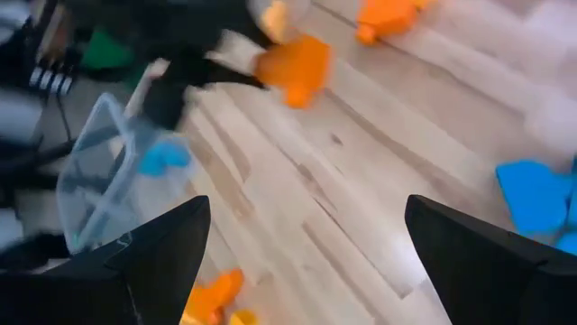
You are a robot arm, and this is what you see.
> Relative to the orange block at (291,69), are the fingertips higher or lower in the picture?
Lower.
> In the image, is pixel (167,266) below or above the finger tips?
Below.
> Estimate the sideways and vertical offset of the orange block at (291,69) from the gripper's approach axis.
0.7 centimetres to the left and 4.0 centimetres up.
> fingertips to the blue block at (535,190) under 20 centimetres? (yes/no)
no
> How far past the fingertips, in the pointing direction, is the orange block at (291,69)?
16.8 centimetres.
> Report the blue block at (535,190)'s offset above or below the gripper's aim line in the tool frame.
6.0 centimetres down.
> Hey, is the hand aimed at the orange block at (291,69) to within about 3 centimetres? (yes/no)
no
